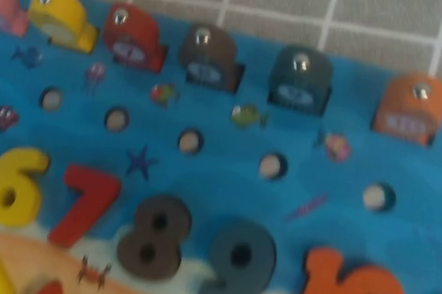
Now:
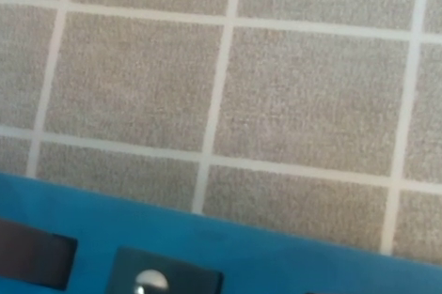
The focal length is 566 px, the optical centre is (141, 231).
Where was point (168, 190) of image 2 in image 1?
[301, 42]
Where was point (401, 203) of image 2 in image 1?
[441, 55]
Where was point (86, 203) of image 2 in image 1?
[252, 44]
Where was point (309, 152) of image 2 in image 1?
[391, 22]
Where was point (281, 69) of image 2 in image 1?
out of view
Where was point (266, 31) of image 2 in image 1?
out of view
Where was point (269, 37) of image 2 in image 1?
out of view
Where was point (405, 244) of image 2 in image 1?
out of view
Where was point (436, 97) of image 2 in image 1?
out of view
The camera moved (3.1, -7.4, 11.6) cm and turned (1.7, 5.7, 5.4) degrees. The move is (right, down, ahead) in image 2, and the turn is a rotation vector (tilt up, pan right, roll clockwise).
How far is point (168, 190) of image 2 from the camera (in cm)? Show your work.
In image 1: (301, 42)
Lens distortion: small
Corrected for the turn = (301, 42) rotated by (-1.7, -5.7, -5.4) degrees = (224, 53)
Parallax in y = 53 - 190 = -137 px
Pixels from centre = 53 - 231 = -178 px
Depth = (focal length * move down - pixels from centre * move ahead) / parallax = (566 * (-7.4) - (-178) * 11.6) / (-137) = (-4188.4 - (-2064.8)) / (-137) = -2123.6 / (-137) = 15.5 cm
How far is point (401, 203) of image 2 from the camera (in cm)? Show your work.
In image 1: (441, 55)
Lens distortion: small
Corrected for the turn = (441, 55) rotated by (-1.7, -5.7, -5.4) degrees = (354, 57)
Parallax in y = 57 - 203 = -146 px
Pixels from centre = 57 - 231 = -174 px
Depth = (focal length * move down - pixels from centre * move ahead) / parallax = (566 * (-7.4) - (-174) * 11.6) / (-146) = (-4188.4 - (-2018.4)) / (-146) = -2170 / (-146) = 14.9 cm
